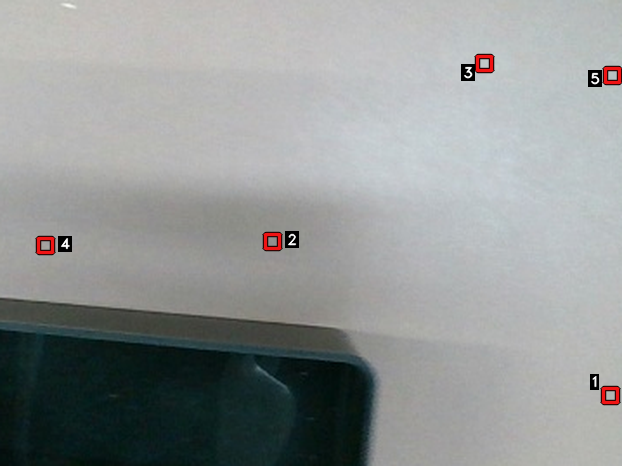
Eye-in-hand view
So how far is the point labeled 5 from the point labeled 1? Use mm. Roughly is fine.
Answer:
around 189 millimeters
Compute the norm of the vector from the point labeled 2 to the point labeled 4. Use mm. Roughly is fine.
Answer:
around 151 millimeters
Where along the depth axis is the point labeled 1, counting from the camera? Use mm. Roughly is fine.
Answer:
around 421 millimeters
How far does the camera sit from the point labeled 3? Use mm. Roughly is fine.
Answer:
around 412 millimeters
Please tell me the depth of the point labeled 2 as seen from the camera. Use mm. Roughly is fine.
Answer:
around 423 millimeters
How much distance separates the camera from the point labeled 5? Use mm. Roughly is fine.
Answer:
around 410 millimeters
